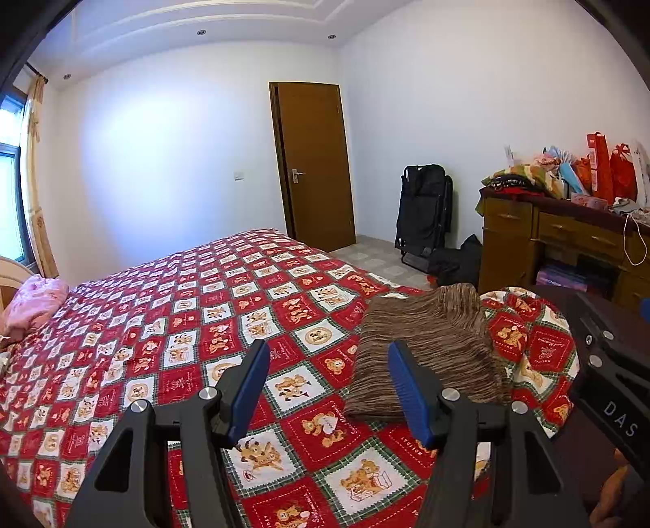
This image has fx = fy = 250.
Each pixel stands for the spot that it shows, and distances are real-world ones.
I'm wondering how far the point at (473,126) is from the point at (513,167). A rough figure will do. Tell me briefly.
Looks like 68 cm.
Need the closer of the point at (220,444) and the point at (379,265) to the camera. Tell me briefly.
Going with the point at (220,444).
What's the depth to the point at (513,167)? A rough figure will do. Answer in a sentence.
It's 97 cm away.
